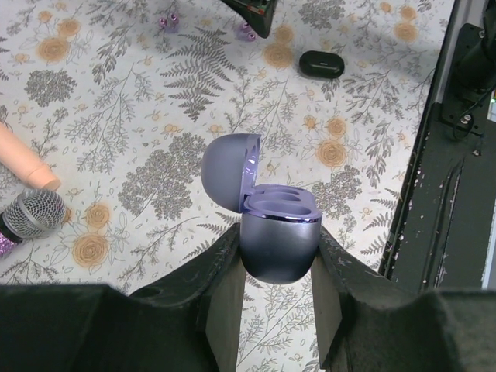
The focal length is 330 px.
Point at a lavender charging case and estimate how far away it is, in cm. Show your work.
Location: (282, 216)
Endpoints: (229, 134), (302, 276)
Apparent size = √((302 - 229)² + (276 - 134)²) = 160 px
Real size ≈ 5.4 cm
Depth = focal length × real size / apparent size = 330 × 5.4 / 160 = 11.1 cm
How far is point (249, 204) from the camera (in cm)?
11.2
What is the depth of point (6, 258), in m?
0.38
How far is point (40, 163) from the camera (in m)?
0.39
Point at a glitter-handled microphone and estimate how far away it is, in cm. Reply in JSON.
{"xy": [33, 215], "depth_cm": 35.0}
